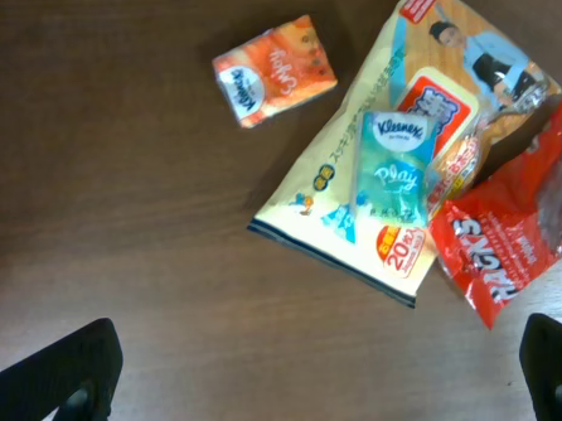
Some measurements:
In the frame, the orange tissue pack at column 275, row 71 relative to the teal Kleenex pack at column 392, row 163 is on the left.
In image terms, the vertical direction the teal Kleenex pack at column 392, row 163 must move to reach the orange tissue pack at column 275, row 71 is up.
